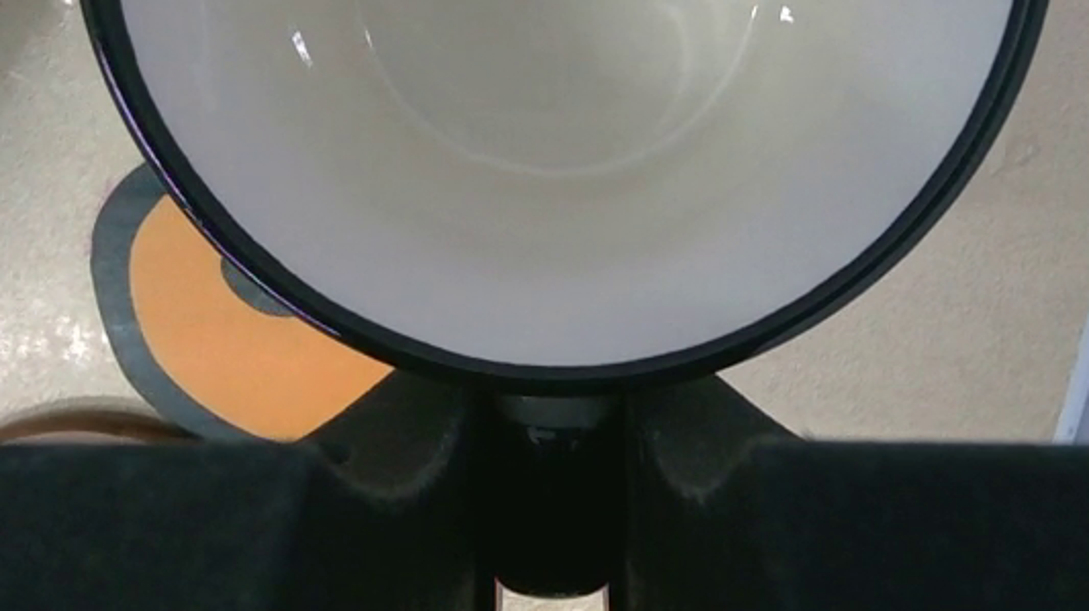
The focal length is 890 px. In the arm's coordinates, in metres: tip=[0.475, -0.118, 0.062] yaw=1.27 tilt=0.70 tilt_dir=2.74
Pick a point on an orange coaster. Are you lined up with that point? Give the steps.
Orange coaster: at (238, 370)
Going straight down, the gripper lands at: (554, 280)
Gap right in the picture ≈ -0.066 m
Gap up in the picture ≈ -0.032 m
Picture right, in the arm's axes = (cos(yaw), sin(yaw)) = (cos(1.27), sin(1.27)) = (0.296, 0.955)
Picture up, in the arm's axes = (-sin(yaw), cos(yaw)) = (-0.955, 0.296)
Move = gap right * picture right + gap up * picture up = -0.066 * (0.296, 0.955) + (-0.032) * (-0.955, 0.296) = (0.011, -0.073) m
Target = tip + move = (0.475, -0.118) + (0.011, -0.073) = (0.486, -0.191) m
Length of the move = sqrt(0.011^2 + (-0.073)^2) = 0.074 m
Lined up (within 0.02 m)? 0.074 >= 0.02, so no
